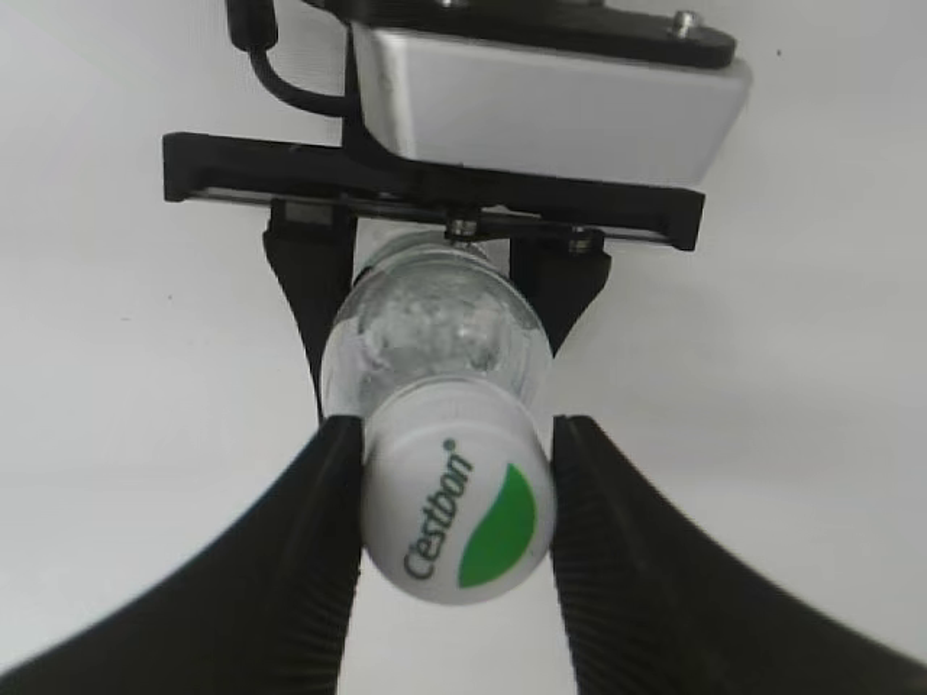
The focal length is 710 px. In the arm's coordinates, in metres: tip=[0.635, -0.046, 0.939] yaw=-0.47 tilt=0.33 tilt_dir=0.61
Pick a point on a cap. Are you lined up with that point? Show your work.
Cap: at (461, 503)
Spot straight below the gripper: (460, 470)
Offset right in the picture ≈ -0.004 m
Offset up in the picture ≈ 0.004 m
Picture right, in the arm's axes = (cos(yaw), sin(yaw)) = (cos(-0.47), sin(-0.47)) = (0.892, -0.453)
Picture up, in the arm's axes = (-sin(yaw), cos(yaw)) = (0.453, 0.892)
Move = offset right · picture right + offset up · picture up = -0.004 · (0.892, -0.453) + 0.004 · (0.453, 0.892) = (-0.002, 0.005) m
Target = tip + move = (0.635, -0.046) + (-0.002, 0.005) = (0.633, -0.041) m
Length of the move = √((-0.002)² + 0.005²) = 0.005 m
Lined up (within 0.02 m)? 0.005 < 0.02, so yes
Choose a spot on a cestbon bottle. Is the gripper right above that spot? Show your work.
Cestbon bottle: at (436, 332)
Spot straight below the gripper: (460, 470)
Offset right in the picture ≈ 0.002 m
Offset up in the picture ≈ 0.019 m
Picture right, in the arm's axes = (cos(yaw), sin(yaw)) = (cos(-0.47), sin(-0.47)) = (0.892, -0.453)
Picture up, in the arm's axes = (-sin(yaw), cos(yaw)) = (0.453, 0.892)
Move = offset right · picture right + offset up · picture up = 0.002 · (0.892, -0.453) + 0.019 · (0.453, 0.892) = (0.010, 0.016) m
Target = tip + move = (0.635, -0.046) + (0.010, 0.016) = (0.645, -0.030) m
Length of the move = √(0.010² + 0.016²) = 0.019 m
Lined up (within 0.02 m)? 0.019 < 0.02, so yes
